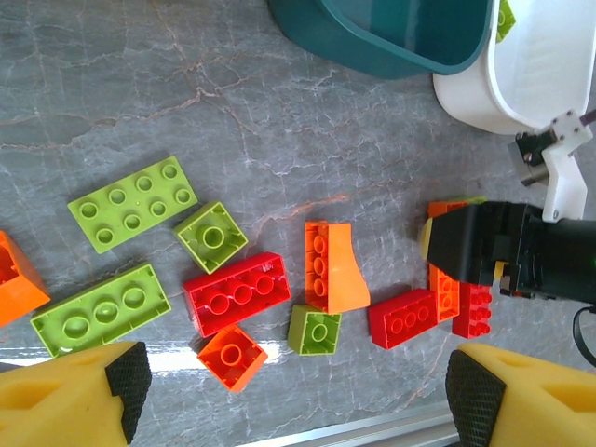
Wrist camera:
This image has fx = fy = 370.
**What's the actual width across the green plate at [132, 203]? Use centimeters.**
3.1 cm

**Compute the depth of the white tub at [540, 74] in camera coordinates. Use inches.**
15.1 in

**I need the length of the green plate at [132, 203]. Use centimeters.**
6.3 cm

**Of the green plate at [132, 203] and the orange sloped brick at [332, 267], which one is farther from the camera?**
The orange sloped brick

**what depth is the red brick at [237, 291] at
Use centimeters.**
23.7 cm

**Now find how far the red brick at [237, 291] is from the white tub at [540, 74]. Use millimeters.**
388 mm

